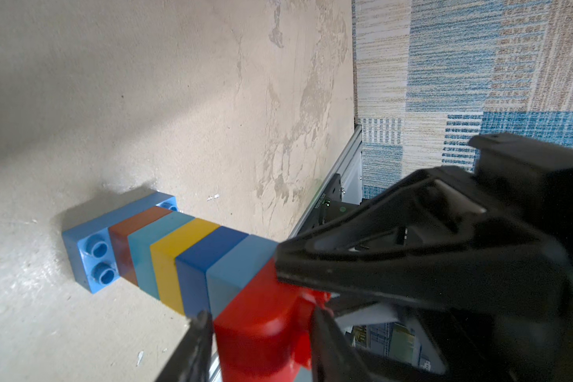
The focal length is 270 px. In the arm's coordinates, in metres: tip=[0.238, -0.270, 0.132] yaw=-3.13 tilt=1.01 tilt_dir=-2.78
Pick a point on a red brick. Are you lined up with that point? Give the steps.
Red brick: at (258, 337)
Spot straight below the gripper: (195, 290)
Gap right in the image ≈ -0.010 m (as if seen from straight overhead; perspective puts the point's pixel right of the landing spot)
Gap up in the image ≈ 0.004 m
Image right, in the arm's axes = (cos(yaw), sin(yaw)) = (cos(-3.13), sin(-3.13)) = (-1.000, -0.012)
Image up, in the arm's axes = (-sin(yaw), cos(yaw)) = (0.012, -1.000)
Move = gap right · image right + gap up · image up = -0.010 · (-1.000, -0.012) + 0.004 · (0.012, -1.000) = (0.010, -0.004) m
New position = tip + move = (0.238, -0.270) + (0.010, -0.004) = (0.248, -0.274) m
Length of the move = √(0.010² + (-0.004)²) = 0.011 m
Lined up (within 0.02 m)? 0.011 < 0.02, so yes
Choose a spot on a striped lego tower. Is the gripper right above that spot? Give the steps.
Striped lego tower: at (161, 256)
Spot straight below the gripper: (195, 290)
Gap right in the image ≈ 0.003 m
Gap up in the image ≈ 0.007 m
Image right, in the arm's axes = (cos(yaw), sin(yaw)) = (cos(-3.13), sin(-3.13)) = (-1.000, -0.012)
Image up, in the arm's axes = (-sin(yaw), cos(yaw)) = (0.012, -1.000)
Move = gap right · image right + gap up · image up = 0.003 · (-1.000, -0.012) + 0.007 · (0.012, -1.000) = (-0.003, -0.007) m
New position = tip + move = (0.238, -0.270) + (-0.003, -0.007) = (0.235, -0.277) m
Length of the move = √((-0.003)² + (-0.007)²) = 0.008 m
Lined up (within 0.02 m)? 0.008 < 0.02, so yes
